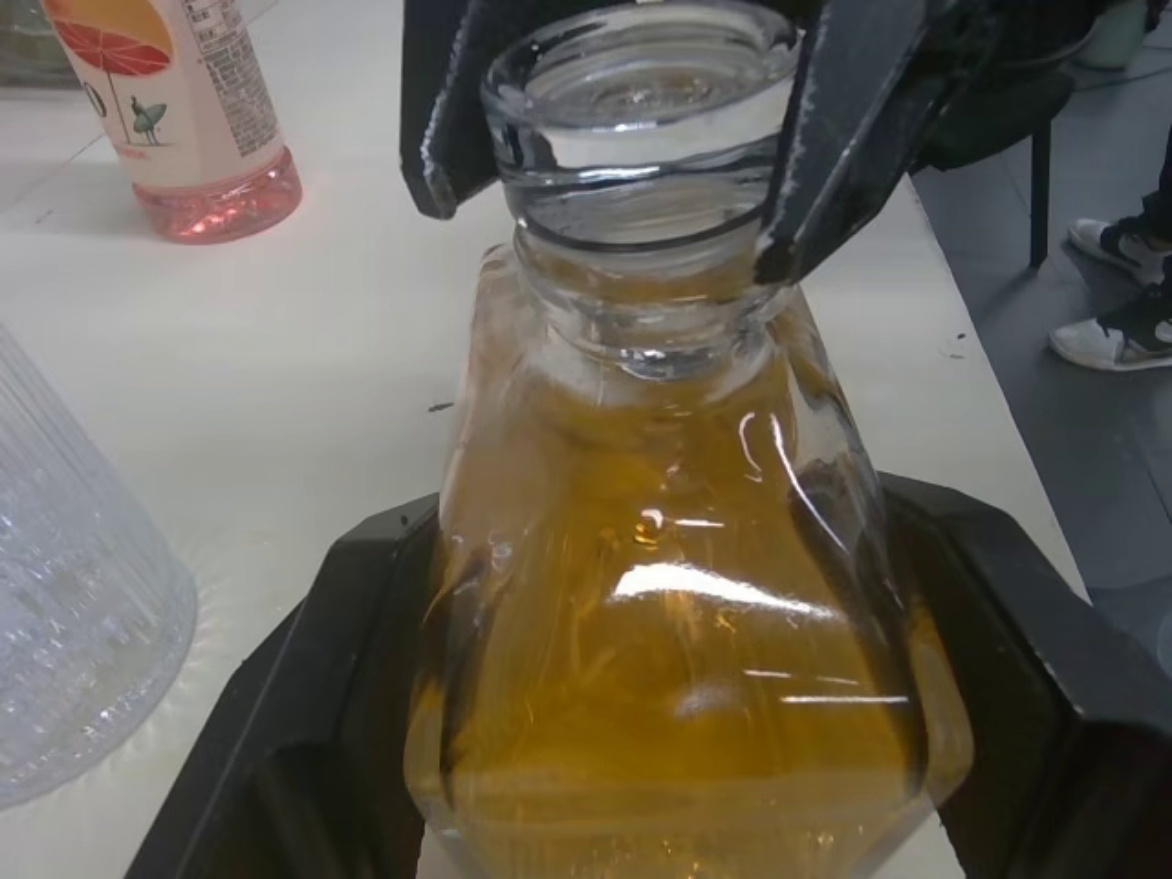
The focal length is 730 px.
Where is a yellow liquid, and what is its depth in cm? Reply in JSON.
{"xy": [746, 691], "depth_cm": 6.3}
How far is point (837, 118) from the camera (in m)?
0.060
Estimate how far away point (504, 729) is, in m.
0.062
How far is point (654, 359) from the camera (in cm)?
7.4
